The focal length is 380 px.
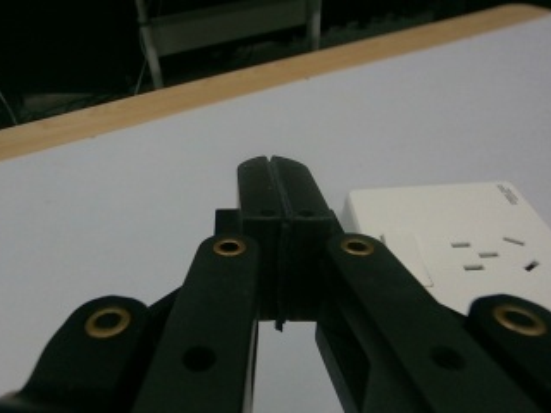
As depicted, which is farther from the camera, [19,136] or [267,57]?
[267,57]

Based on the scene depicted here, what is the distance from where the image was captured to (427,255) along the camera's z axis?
0.173 meters

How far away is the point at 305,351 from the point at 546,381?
0.393ft

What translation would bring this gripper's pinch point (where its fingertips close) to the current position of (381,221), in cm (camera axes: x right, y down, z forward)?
(5.2, 0.5, 7.7)

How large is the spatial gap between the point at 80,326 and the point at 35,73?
1987 millimetres

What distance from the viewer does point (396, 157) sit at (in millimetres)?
269

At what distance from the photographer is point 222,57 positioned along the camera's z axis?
2.002m

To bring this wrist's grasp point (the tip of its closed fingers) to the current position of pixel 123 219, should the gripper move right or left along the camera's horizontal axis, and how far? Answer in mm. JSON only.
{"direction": "left", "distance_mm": 96}

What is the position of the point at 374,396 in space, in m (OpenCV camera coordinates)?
(0.016, 0.031, 0.062)

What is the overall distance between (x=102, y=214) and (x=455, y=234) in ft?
0.663

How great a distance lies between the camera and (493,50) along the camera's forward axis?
0.403 m

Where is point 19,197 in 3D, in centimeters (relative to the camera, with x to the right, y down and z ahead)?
(-18.0, -0.7, 24.8)

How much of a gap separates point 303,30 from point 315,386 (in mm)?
2189

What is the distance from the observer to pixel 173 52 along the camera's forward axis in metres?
1.634

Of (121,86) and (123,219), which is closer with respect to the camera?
(123,219)

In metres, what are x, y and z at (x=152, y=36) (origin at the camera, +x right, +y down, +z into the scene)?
(-0.523, -0.721, 1.542)

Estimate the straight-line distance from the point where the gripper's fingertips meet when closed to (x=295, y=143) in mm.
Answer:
182

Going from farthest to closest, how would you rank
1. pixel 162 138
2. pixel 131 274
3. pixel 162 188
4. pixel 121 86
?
1. pixel 121 86
2. pixel 162 138
3. pixel 162 188
4. pixel 131 274

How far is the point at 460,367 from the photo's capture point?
54mm

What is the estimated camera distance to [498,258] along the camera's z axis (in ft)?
0.559

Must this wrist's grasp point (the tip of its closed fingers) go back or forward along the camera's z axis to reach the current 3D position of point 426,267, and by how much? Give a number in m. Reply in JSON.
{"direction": "forward", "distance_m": 0.056}

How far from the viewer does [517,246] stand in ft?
0.577

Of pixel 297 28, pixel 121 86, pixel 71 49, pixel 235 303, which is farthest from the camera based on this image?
pixel 297 28

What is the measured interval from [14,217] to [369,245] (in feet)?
0.802

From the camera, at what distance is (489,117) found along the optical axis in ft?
1.000

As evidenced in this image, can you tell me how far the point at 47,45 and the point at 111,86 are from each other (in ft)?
1.007

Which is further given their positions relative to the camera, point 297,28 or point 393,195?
point 297,28
